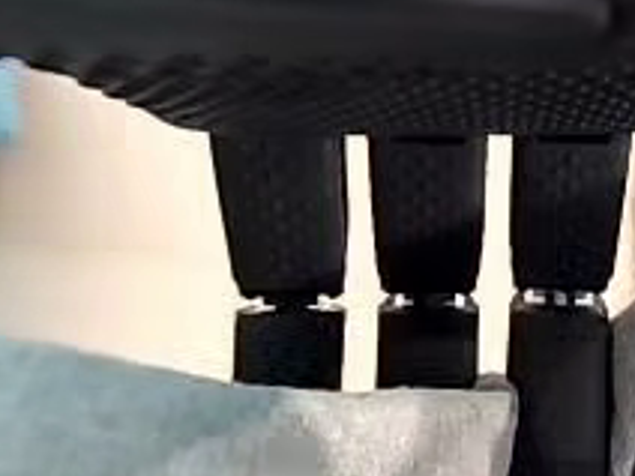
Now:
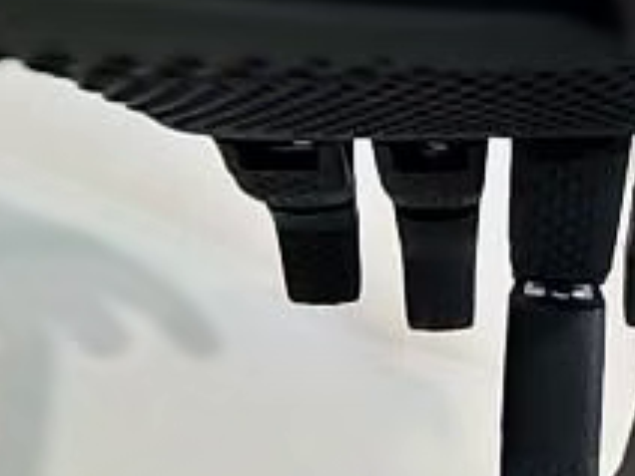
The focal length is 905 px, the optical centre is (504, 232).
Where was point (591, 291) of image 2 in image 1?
on the gripper
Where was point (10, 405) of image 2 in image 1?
out of view
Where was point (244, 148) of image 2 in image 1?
on the gripper
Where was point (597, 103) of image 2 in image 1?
on the gripper
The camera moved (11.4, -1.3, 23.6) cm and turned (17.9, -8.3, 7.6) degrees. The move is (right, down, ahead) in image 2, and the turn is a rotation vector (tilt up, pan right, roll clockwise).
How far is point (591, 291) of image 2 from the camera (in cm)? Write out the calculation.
Match in image 1: it moves with the camera, so can't triangulate
Depth ≈ 14.4 cm
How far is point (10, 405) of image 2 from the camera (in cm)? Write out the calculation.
Match in image 1: out of view, so can't triangulate
Depth ≈ 24.8 cm
